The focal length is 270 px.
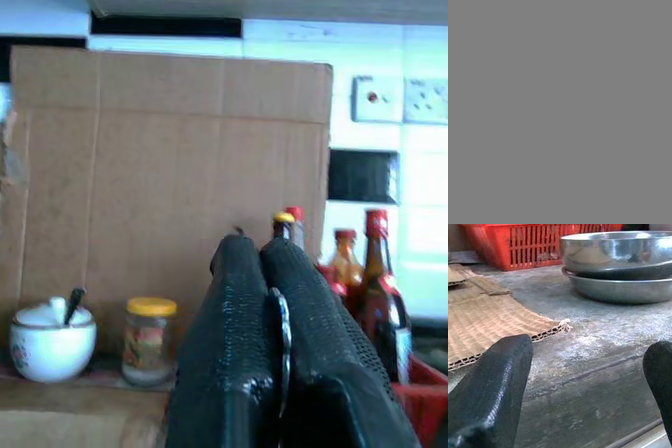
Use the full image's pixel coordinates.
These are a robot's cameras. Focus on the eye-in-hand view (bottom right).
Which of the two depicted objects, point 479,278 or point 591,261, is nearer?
point 591,261

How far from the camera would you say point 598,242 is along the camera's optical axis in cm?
25.8

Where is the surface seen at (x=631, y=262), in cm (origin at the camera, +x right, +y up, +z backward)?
(7.0, 7.2, -26.1)

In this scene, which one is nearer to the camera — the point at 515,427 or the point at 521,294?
the point at 515,427

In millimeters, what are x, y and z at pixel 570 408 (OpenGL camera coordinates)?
(7, -46, -176)

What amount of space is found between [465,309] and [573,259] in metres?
0.121

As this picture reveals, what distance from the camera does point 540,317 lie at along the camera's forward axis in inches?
9.09

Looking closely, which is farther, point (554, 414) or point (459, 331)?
point (459, 331)

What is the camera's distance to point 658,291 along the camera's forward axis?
0.263m

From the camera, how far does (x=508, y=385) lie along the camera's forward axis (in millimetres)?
69

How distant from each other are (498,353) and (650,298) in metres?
0.222

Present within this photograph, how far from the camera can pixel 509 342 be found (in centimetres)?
9.3

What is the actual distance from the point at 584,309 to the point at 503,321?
84 millimetres

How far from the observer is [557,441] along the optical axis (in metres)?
0.182

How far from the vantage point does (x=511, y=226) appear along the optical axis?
44.5 centimetres

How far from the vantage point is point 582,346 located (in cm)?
20.1

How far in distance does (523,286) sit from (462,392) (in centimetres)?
32.6

